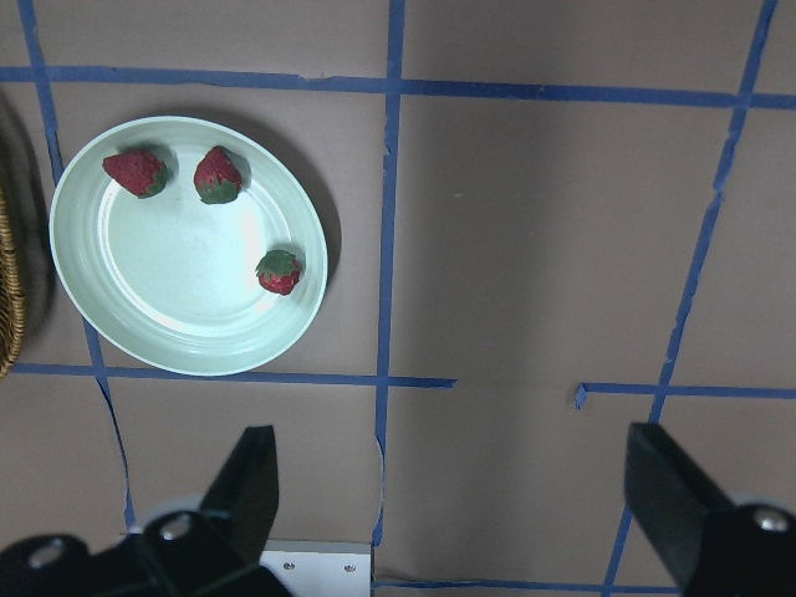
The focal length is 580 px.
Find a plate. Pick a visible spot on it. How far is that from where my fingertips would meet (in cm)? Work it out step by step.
Where the fingertips would meet: pixel (449, 438), depth ~ 15.9 cm
Plate: pixel (156, 270), depth ~ 43.8 cm
Forward = object depth - fingertip depth = 43.8 - 15.9 = 27.9 cm
Right of the fingertips ~ -20.1 cm
Down from the fingertips ~ -5.9 cm
Distance = sqrt(forward**2 + right**2 + down**2) = sqrt(27.9**2 + (-20.1)**2 + (-5.9)**2) = 34.9 cm
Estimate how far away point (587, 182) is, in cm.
41.6
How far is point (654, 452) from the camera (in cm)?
12.7
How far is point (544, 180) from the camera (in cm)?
41.5
